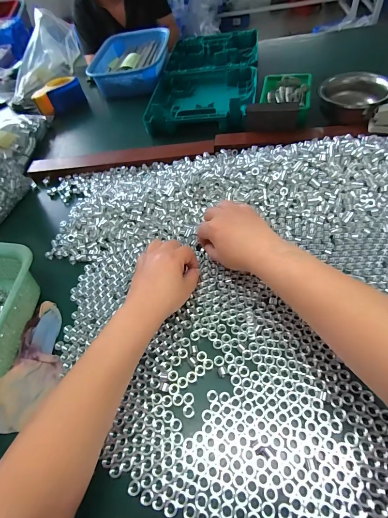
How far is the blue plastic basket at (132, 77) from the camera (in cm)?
83.4
